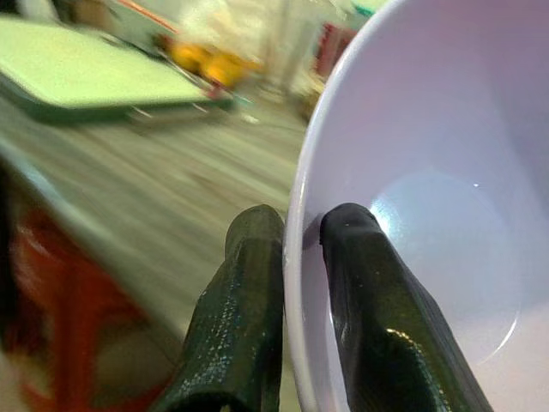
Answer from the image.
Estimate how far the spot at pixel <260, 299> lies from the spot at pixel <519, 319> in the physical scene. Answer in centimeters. Approx. 11.1 centimeters.
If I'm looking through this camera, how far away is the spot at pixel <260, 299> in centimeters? Approx. 6.1 centimeters.
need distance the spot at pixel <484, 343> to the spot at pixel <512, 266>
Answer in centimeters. Approx. 2.9 centimeters.
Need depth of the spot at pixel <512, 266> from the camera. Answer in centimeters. Approx. 12.3 centimeters.
